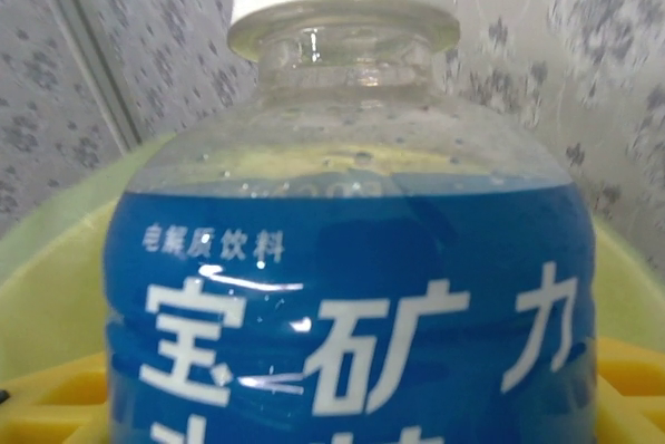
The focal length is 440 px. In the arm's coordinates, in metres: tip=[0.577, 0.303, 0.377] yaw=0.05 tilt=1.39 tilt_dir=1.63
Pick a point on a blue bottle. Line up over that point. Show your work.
Blue bottle: at (350, 260)
Spot straight below the gripper: (362, 341)
Error right in the picture ≈ 0.001 m
Error up in the picture ≈ -0.021 m (measured in the arm's xy plane; from this camera angle, the point appears above the landing spot)
Picture right, in the arm's axes = (cos(yaw), sin(yaw)) = (cos(0.05), sin(0.05)) = (0.999, 0.050)
Picture up, in the arm's axes = (-sin(yaw), cos(yaw)) = (-0.050, 0.999)
Move = error right · picture right + error up · picture up = 0.001 · (0.999, 0.050) + (-0.021) · (-0.050, 0.999) = (0.002, -0.021) m
Goal = tip + move = (0.577, 0.303) + (0.002, -0.021) = (0.579, 0.282) m
Distance to move = √(0.002² + (-0.021)²) = 0.021 m
Lined up before the move (within 0.02 m)? 0.021 ≥ 0.02, so no
